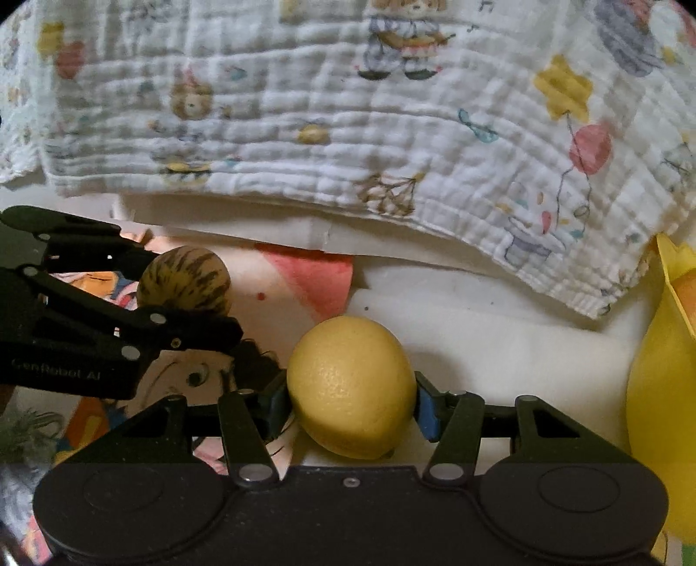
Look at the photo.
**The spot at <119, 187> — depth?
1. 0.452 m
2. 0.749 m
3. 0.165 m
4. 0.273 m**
3

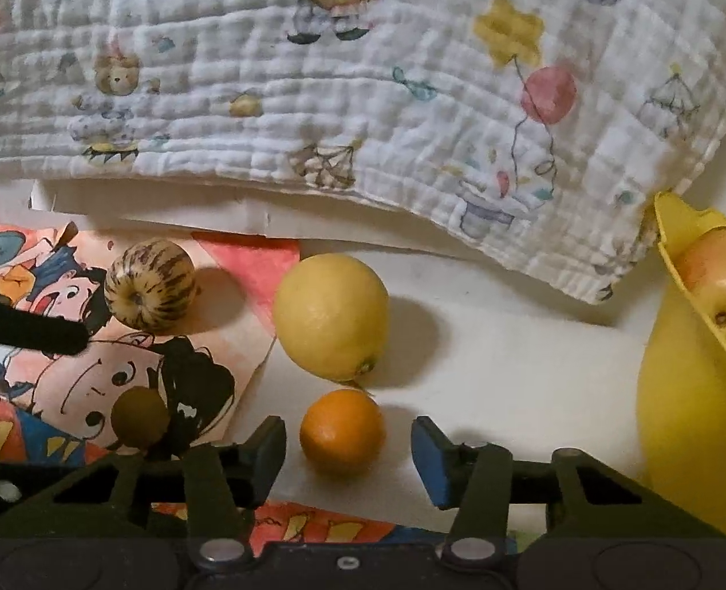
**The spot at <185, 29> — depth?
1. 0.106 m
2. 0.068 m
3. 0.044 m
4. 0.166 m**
4

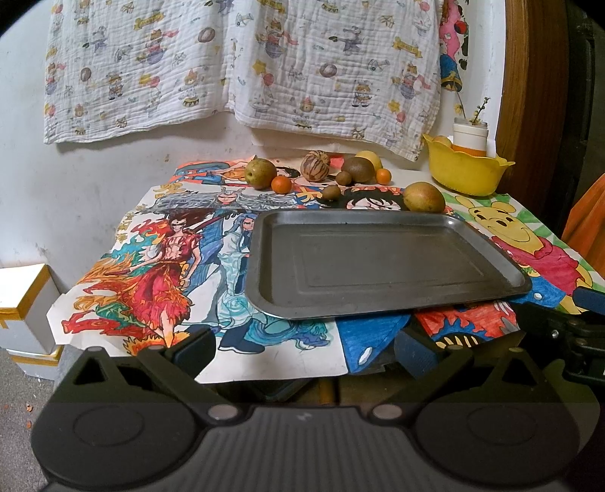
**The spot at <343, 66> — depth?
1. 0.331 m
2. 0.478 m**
2

